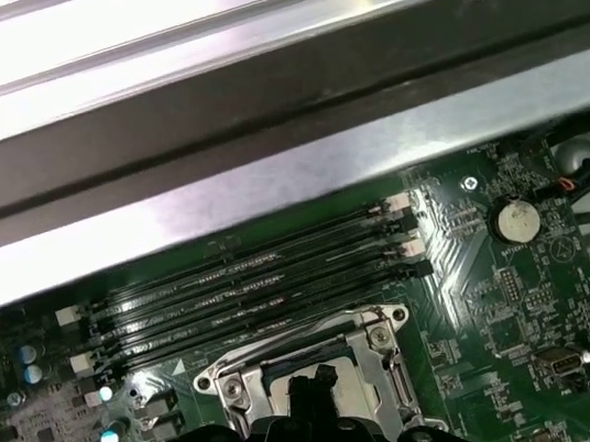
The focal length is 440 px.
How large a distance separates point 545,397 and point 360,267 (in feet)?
0.352

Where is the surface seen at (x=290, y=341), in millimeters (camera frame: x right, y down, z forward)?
(-2, 55, 197)

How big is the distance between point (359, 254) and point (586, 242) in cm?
12.4

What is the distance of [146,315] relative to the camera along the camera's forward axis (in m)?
0.195

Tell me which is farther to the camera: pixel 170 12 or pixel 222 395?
pixel 170 12

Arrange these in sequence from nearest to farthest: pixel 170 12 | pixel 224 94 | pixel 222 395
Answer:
pixel 224 94 < pixel 222 395 < pixel 170 12

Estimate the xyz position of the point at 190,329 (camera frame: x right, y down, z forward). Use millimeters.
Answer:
(-47, 49, 197)

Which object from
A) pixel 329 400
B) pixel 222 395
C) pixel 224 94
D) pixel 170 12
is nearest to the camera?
pixel 224 94

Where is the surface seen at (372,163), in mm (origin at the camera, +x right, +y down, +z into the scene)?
(10, -7, 54)

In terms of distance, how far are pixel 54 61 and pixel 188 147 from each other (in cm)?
21.0

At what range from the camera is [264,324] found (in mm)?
197

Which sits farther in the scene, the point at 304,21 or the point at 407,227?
the point at 304,21

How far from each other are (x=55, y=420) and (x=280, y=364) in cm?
10.5

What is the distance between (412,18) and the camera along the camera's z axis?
0.054m

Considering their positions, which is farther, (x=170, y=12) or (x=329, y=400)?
(x=170, y=12)

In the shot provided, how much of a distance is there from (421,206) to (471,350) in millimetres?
71

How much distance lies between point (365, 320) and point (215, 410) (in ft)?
0.262

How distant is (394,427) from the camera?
193 mm

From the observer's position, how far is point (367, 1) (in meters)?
0.227

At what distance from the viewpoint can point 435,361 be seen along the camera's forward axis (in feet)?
0.666

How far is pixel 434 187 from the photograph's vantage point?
0.207m

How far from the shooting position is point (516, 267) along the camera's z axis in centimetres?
20.8

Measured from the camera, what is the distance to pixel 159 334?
19.5cm
